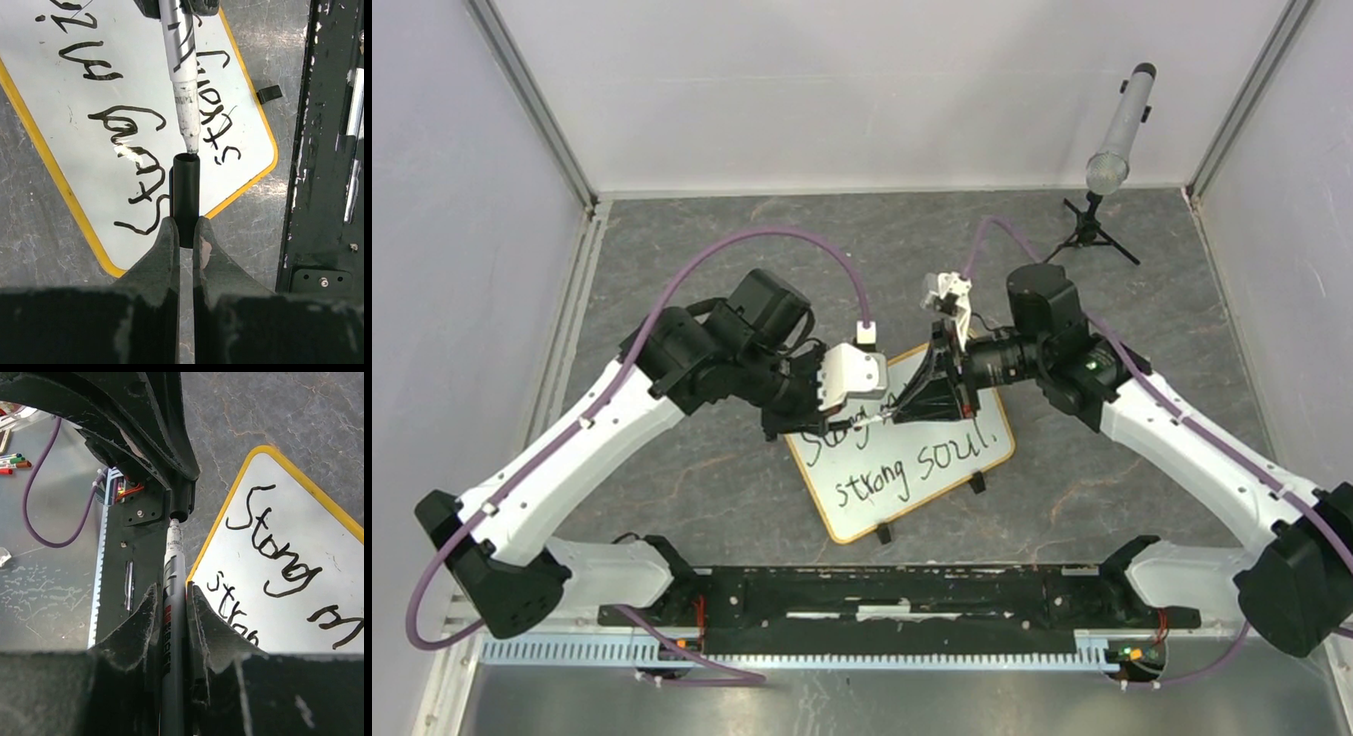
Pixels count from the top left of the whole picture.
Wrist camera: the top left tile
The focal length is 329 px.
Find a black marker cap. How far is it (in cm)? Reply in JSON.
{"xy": [186, 193], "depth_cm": 13.1}
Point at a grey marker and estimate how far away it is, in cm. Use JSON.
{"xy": [179, 68], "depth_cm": 10.9}
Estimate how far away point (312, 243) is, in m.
0.380
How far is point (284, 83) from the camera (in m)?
0.343
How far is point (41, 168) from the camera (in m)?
0.366
